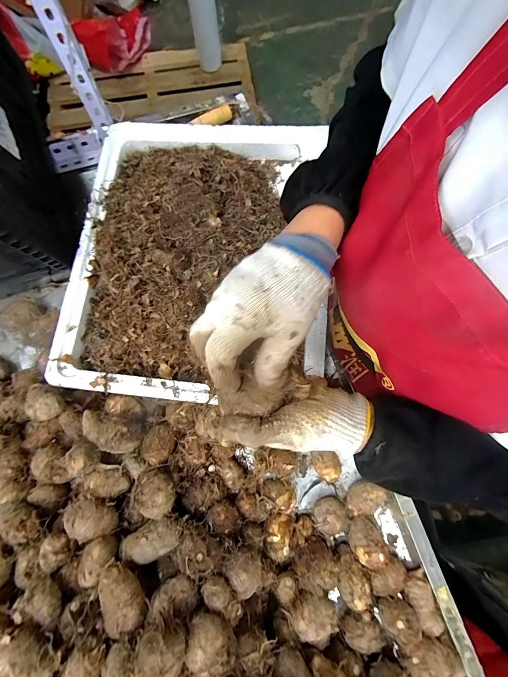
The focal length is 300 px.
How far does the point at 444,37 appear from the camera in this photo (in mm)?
188

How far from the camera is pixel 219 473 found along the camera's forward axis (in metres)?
0.42

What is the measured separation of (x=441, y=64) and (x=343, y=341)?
0.873 ft

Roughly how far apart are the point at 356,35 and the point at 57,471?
6.852ft

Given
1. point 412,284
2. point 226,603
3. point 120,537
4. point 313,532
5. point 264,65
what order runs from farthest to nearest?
point 264,65 > point 313,532 > point 120,537 > point 226,603 > point 412,284

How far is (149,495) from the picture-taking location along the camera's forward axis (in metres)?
0.35

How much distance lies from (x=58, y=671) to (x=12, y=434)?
9.53 inches

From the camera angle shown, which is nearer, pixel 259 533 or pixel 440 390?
pixel 440 390

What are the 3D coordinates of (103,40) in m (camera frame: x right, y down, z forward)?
(-0.594, -1.176, 1.199)

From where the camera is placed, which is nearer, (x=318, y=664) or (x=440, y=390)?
(x=440, y=390)

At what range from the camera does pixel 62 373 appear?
42.5 centimetres

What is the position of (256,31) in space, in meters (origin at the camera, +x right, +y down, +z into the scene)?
(0.010, -1.455, 1.440)

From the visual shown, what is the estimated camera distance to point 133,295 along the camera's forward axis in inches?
16.78

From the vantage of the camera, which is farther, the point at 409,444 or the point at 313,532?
the point at 313,532

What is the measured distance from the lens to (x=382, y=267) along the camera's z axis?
22.9cm

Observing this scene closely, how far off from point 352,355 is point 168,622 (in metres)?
0.34

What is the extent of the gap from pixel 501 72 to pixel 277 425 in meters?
0.26

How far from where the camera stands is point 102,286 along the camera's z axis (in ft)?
1.49

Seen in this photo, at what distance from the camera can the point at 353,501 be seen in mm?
408

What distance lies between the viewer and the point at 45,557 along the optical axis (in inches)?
12.88

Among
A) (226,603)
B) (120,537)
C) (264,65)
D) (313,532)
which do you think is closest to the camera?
(226,603)

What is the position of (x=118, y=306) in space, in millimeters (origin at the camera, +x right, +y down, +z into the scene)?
(-200, -47, 450)

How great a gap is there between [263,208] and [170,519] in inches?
17.53
